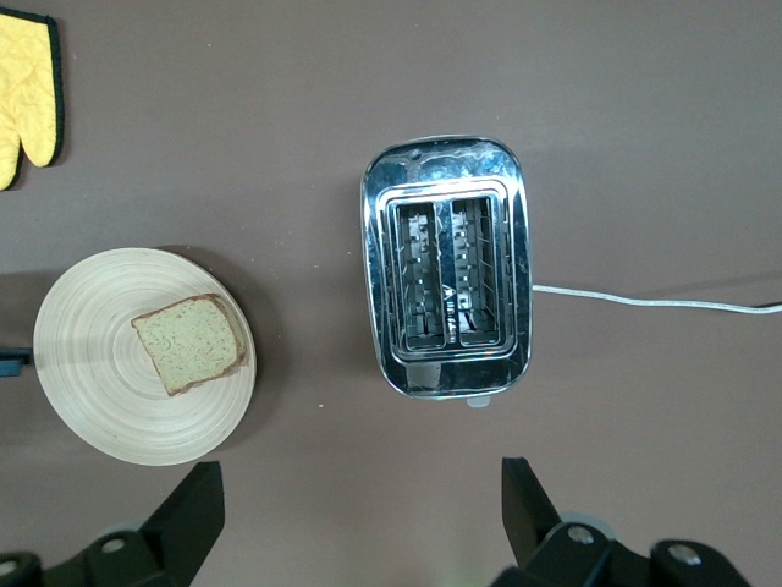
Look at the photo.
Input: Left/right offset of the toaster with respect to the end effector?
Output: 2.6 in right
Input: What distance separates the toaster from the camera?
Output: ~17.6 in
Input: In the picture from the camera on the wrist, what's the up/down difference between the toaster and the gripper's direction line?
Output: 2.0 in up
